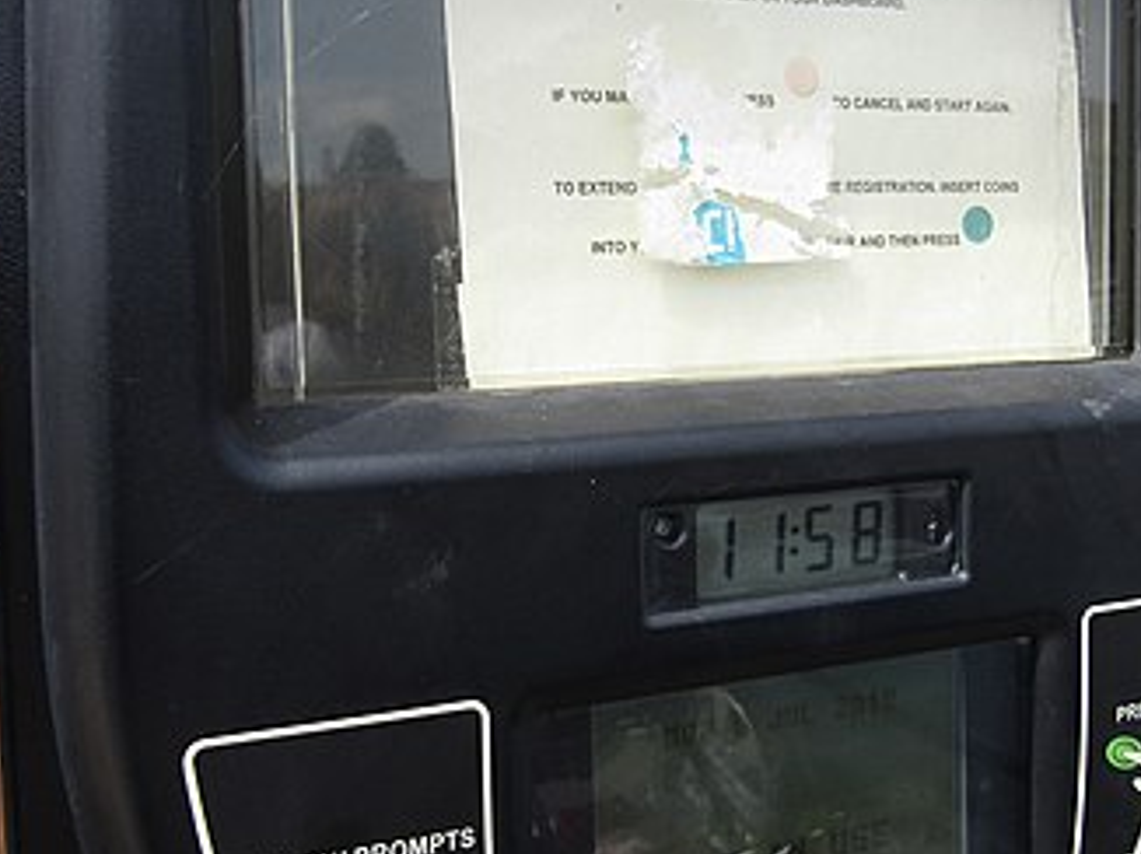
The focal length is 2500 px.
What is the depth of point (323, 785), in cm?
66.1
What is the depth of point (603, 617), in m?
0.686
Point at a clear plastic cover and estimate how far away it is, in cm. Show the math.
Pixel: (666, 117)
Edge pixels: (246, 96), (1121, 145)
Size in the image = √((1121 - 246)² + (145 - 96)²) = 876 px
Physical size ≈ 25.1 cm
Depth = focal length · physical size / size in the image = 2500 · 25.1 / 876 = 71.6 cm
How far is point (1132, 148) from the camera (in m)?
0.799
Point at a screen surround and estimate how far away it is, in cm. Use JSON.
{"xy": [775, 831], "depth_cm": 74.6}
